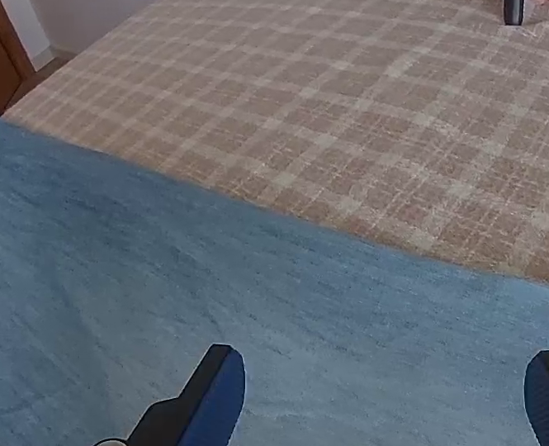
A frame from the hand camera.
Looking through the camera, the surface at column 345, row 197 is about 11.1 inches away.
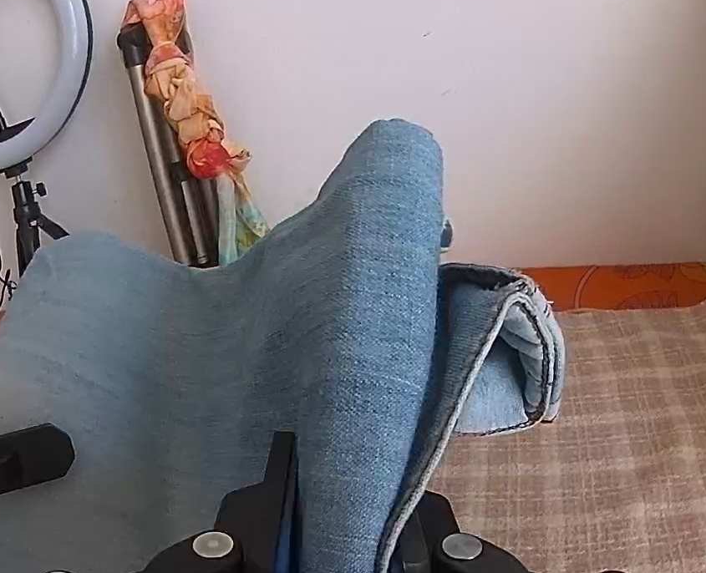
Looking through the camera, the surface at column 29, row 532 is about 5.4 inches away.
